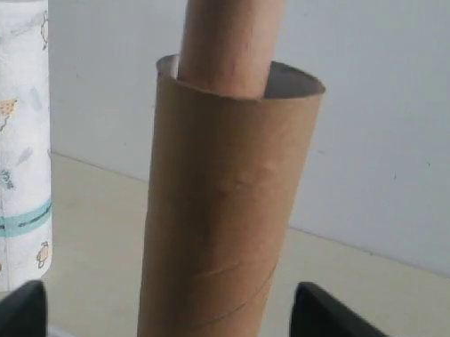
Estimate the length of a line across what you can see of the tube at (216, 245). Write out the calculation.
Actual size: about 4.7 cm
Edge pixels: (144, 239), (280, 251)
Apparent size = sqrt((280 - 144)^2 + (251 - 239)^2) = 137 px
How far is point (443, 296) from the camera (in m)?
0.468
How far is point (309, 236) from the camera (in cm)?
53.5
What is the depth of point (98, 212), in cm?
52.5
